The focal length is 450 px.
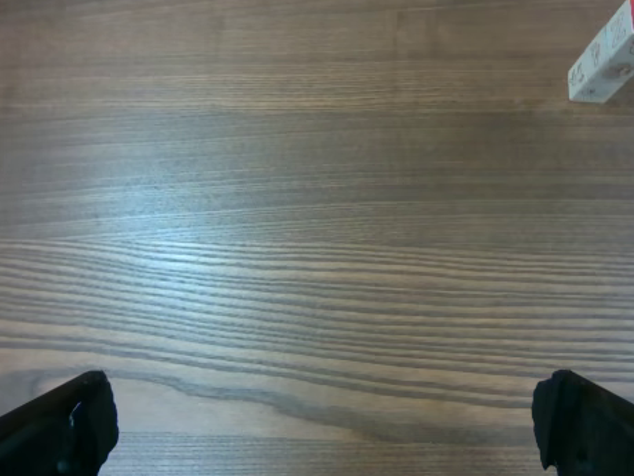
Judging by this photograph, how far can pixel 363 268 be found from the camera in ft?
1.188

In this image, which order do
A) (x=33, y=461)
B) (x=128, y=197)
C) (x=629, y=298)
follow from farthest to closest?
(x=128, y=197) > (x=629, y=298) > (x=33, y=461)

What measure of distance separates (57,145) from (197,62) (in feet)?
0.492

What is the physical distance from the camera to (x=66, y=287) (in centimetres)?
38.8

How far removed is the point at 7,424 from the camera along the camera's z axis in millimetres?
71

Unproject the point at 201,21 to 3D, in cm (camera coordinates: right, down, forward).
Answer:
(-11.0, -20.7, 42.9)

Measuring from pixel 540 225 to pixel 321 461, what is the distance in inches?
9.91

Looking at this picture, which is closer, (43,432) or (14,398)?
(43,432)

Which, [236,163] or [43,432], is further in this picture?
[236,163]

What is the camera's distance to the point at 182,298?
1.227 feet

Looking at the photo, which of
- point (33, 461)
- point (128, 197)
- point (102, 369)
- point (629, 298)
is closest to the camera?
point (33, 461)

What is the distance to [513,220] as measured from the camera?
0.357m

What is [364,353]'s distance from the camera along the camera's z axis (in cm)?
34.9

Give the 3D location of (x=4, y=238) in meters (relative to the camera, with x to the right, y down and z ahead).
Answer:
(-0.277, 0.000, 0.404)

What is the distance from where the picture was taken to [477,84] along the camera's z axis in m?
0.385

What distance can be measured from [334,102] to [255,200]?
11.1 cm

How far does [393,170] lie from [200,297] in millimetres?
192

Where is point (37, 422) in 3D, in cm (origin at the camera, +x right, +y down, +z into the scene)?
(-4.6, 3.0, 7.4)

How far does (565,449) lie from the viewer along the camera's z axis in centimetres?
8.6

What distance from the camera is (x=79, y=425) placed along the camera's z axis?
3.34 inches

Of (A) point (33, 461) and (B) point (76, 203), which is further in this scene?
(B) point (76, 203)

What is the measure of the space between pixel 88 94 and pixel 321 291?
11.36 inches

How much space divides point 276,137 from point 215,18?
0.139 metres
